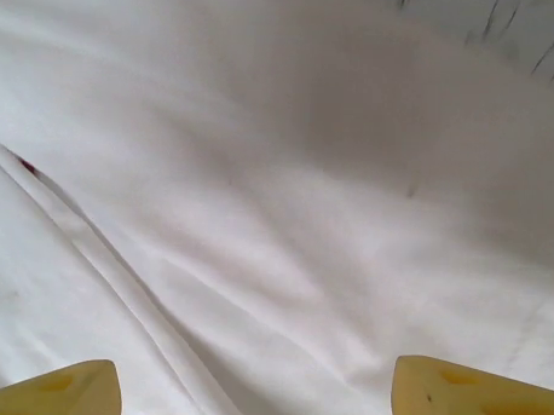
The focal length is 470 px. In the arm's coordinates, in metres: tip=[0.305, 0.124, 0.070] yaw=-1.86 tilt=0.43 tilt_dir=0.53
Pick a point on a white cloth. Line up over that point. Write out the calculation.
White cloth: at (299, 192)
Spot straight below the gripper: (313, 283)
Gap right in the image ≈ -0.004 m
Gap up in the image ≈ 0.029 m
Image right, in the arm's axes = (cos(yaw), sin(yaw)) = (cos(-1.86), sin(-1.86)) = (-0.285, -0.958)
Image up, in the arm's axes = (-sin(yaw), cos(yaw)) = (0.958, -0.285)
Move = gap right × image right + gap up × image up = -0.004 × (-0.285, -0.958) + 0.029 × (0.958, -0.285) = (0.029, -0.004) m
Target = tip + move = (0.305, 0.124) + (0.029, -0.004) = (0.334, 0.120) m
Distance to move = √(0.029² + (-0.004)²) = 0.029 m
Lined up before the move (within 0.02 m)? 0.029 ≥ 0.02, so no
